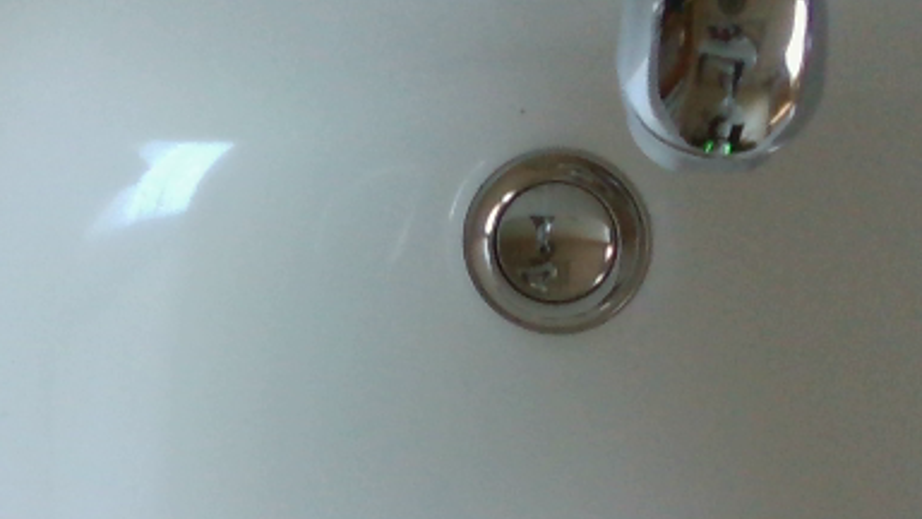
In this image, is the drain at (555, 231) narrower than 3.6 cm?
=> no
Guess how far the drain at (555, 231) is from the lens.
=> Seen from the camera, the drain at (555, 231) lies at a depth of 43.7 cm.
